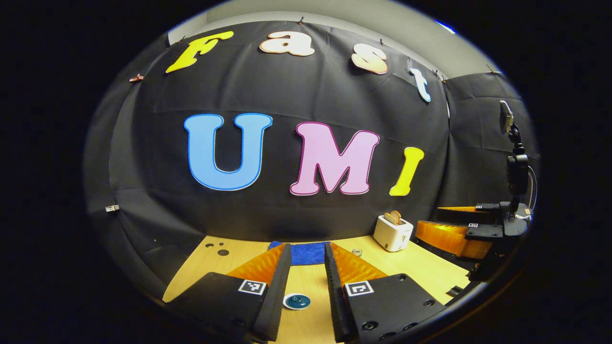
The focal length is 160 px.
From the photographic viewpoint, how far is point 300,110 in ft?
1.682

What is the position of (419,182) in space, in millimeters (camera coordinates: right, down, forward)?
(599, 46, 688)

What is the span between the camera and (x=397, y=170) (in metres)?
0.649

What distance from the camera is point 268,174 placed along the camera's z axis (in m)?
0.540

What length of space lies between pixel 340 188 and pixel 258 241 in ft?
1.658

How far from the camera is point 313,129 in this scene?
1.746 ft

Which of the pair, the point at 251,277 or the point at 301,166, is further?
the point at 301,166

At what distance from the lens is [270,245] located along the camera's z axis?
0.642 m

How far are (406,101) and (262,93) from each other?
66.5 centimetres

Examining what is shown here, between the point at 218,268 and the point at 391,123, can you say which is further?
the point at 391,123

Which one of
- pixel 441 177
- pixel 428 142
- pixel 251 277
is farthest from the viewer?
pixel 441 177

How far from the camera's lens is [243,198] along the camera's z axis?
0.546 meters

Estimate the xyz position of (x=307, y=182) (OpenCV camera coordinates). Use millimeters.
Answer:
(-9, 32, 575)

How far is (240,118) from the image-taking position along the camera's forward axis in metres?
0.462

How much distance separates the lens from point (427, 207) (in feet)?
2.434

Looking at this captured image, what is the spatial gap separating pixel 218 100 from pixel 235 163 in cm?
28.3

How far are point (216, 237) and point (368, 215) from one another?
2.643 feet
